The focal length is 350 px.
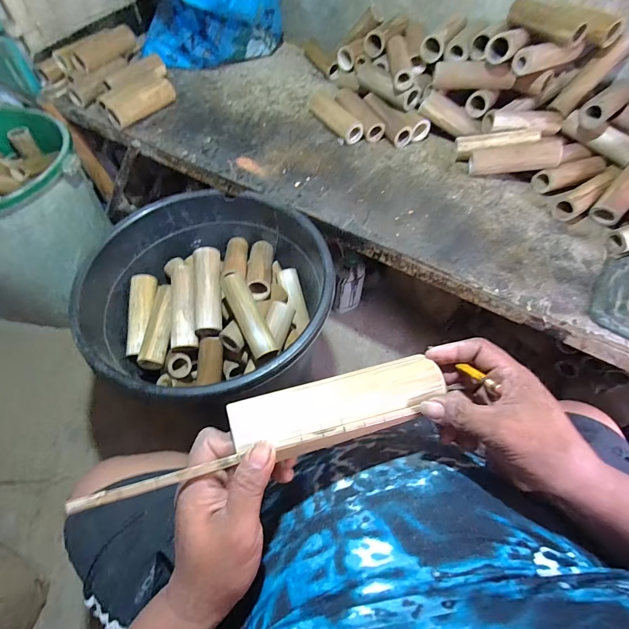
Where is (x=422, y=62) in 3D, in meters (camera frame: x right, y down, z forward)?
(0.276, -0.647, 0.917)

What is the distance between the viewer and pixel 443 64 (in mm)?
867

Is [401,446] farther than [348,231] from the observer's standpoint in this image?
No

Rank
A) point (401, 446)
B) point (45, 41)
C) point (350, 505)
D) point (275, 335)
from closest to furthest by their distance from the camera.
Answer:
1. point (350, 505)
2. point (401, 446)
3. point (275, 335)
4. point (45, 41)

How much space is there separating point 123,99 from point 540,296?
3.522 feet

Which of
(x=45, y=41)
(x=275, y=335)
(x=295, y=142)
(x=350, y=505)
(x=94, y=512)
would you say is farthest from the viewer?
(x=45, y=41)

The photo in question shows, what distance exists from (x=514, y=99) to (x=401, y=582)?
1.107m

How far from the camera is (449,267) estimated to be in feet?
2.273

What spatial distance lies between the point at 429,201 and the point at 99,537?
846mm

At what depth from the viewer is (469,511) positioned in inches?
10.79

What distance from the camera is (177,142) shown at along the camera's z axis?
0.894 meters

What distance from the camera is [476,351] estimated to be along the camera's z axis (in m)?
0.303

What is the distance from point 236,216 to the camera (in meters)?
0.841

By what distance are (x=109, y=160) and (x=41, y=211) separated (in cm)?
45.6

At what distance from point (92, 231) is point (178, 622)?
1086 millimetres

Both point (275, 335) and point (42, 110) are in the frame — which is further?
point (42, 110)

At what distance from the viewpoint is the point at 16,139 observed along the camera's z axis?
1.022 m

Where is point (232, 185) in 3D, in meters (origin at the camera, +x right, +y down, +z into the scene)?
(-0.192, -0.302, 0.835)

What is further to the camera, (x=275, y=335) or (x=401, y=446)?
(x=275, y=335)

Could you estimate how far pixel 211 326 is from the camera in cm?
72.8

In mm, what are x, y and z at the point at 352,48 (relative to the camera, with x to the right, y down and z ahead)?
(103, -720, 965)

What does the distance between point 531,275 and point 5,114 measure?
4.580 ft

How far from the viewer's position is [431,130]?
3.102 feet
